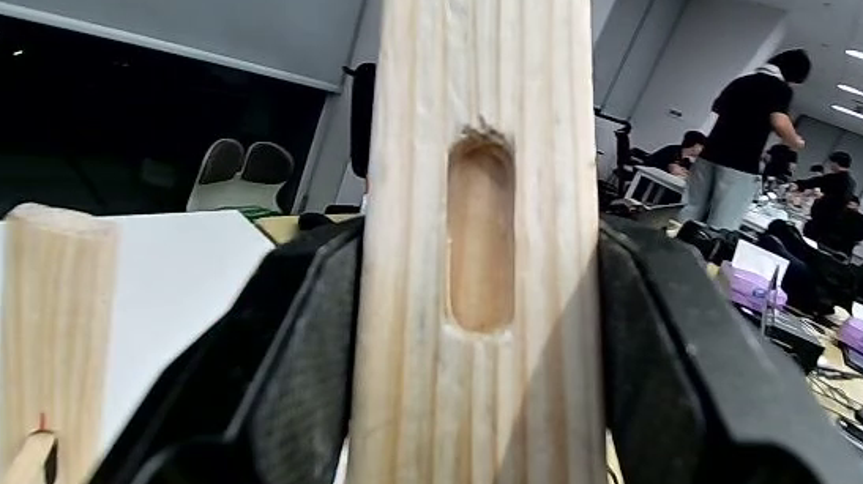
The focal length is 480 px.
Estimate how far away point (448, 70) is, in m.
0.09
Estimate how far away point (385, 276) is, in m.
0.08
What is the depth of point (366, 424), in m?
0.07
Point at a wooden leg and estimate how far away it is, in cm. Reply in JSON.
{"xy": [477, 439], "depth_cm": 7.2}
